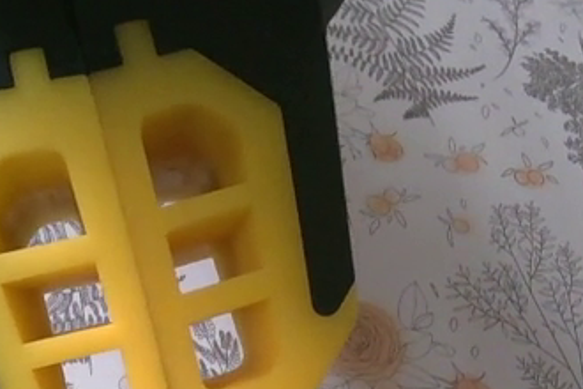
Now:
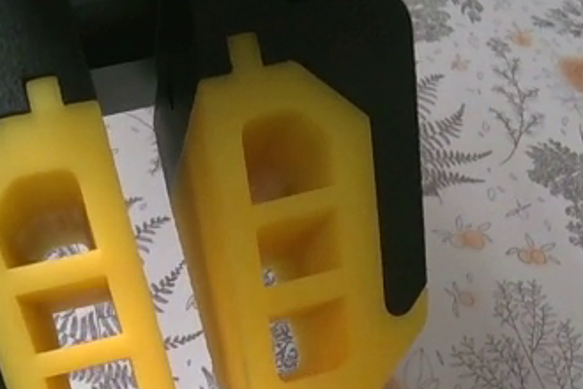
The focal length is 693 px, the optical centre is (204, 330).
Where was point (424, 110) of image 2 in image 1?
[413, 24]
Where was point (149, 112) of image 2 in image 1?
hidden
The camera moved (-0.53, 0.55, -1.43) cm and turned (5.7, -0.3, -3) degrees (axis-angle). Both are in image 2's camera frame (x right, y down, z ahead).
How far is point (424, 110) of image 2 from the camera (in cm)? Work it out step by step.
Same point in image 1: (413, 24)
Lens distortion: small
Without the rotation = (413, 24) rotated by (-5.7, 0.3, 3) degrees = (423, 114)
Disparity in y = 114 − 110 = 4 px, too small to triangulate
Estimated depth ≈ 43.9 cm
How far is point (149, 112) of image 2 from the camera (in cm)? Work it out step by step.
Same point in image 1: hidden, so can't triangulate
Estimated depth ≈ 40.9 cm
